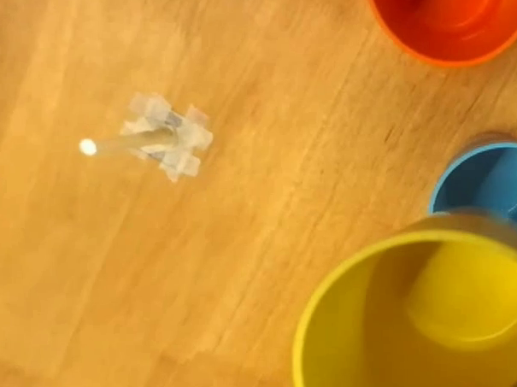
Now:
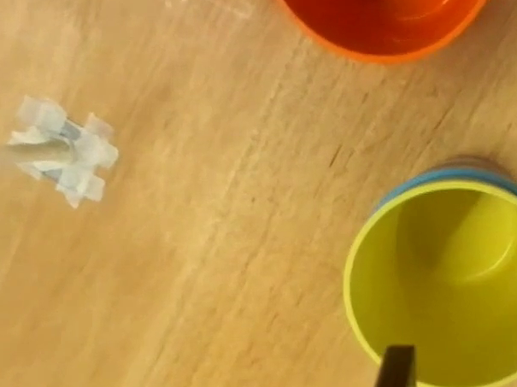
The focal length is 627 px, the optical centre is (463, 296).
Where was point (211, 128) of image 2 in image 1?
[289, 115]
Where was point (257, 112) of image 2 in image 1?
[327, 101]
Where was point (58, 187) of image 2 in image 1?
[161, 166]
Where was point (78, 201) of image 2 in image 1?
[177, 176]
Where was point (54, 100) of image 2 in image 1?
[160, 95]
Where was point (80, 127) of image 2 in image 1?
[182, 116]
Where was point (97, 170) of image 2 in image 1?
[194, 151]
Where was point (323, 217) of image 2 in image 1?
[378, 184]
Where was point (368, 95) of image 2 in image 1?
[416, 85]
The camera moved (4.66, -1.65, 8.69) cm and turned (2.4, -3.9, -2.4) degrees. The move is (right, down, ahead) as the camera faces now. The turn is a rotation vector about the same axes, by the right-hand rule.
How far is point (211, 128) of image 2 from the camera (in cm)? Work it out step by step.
Same point in image 1: (289, 115)
Lens distortion: small
Corrected for the turn = (289, 115) rotated by (-2.4, 3.9, 2.4) degrees = (343, 140)
Parallax in x = 343 - 211 = 132 px
Pixels from centre = 343 - 463 = -120 px
Depth = (focal length × move right - pixels from centre × move ahead) / parallax = (627 × 4.66 - (-120) × 8.69) / 132 = (2921.82 - (-1042.8)) / 132 = 3964.62 / 132 = 30.0 cm
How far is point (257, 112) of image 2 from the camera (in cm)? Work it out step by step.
Same point in image 1: (327, 101)
Lens distortion: small
Corrected for the turn = (327, 101) rotated by (-2.4, 3.9, 2.4) degrees = (380, 127)
Parallax in x = 380 - 257 = 123 px
Pixels from centre = 380 - 463 = -83 px
Depth = (focal length × move right - pixels from centre × move ahead) / parallax = (627 × 4.66 - (-83) × 8.69) / 123 = (2921.82 - (-721.27)) / 123 = 3643.09 / 123 = 29.6 cm
